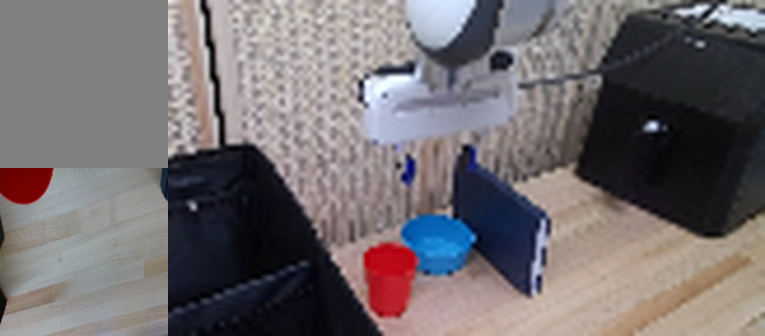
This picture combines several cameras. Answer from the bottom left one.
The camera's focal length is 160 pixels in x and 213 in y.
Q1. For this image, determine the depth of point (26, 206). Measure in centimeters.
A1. 26.5 cm

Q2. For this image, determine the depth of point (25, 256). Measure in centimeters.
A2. 30.3 cm

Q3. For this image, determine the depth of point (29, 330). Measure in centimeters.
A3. 38.6 cm

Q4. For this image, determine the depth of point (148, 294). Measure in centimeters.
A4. 36.1 cm

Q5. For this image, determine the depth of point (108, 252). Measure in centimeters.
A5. 31.0 cm

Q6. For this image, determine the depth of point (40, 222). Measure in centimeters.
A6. 27.7 cm

